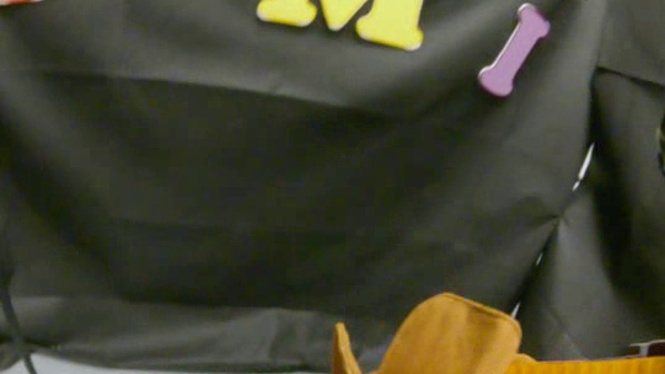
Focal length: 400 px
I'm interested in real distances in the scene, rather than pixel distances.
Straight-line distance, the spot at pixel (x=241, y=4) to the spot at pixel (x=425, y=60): 36.8 cm.
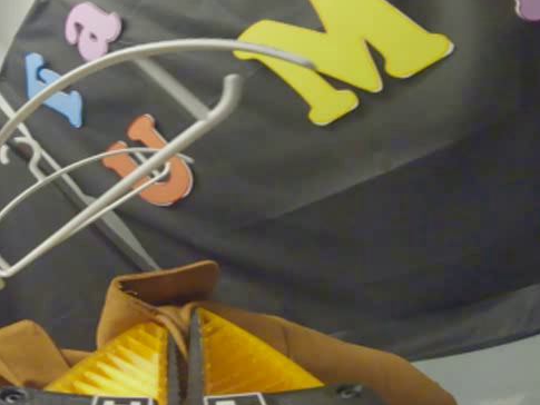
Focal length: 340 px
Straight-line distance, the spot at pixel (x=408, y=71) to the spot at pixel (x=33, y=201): 108.5 cm.
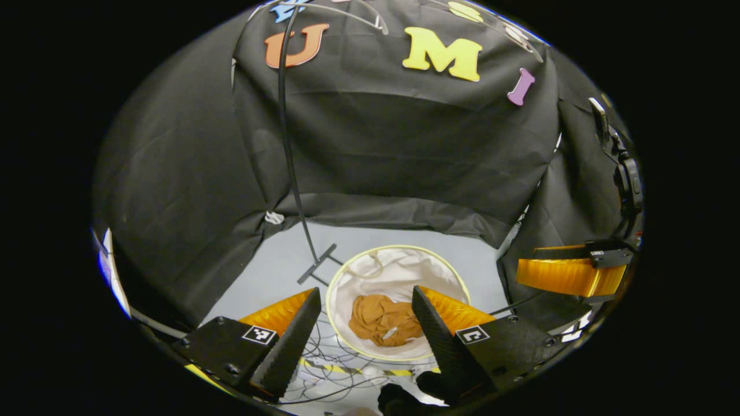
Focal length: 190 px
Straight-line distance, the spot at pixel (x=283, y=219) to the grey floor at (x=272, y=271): 37.2 cm.
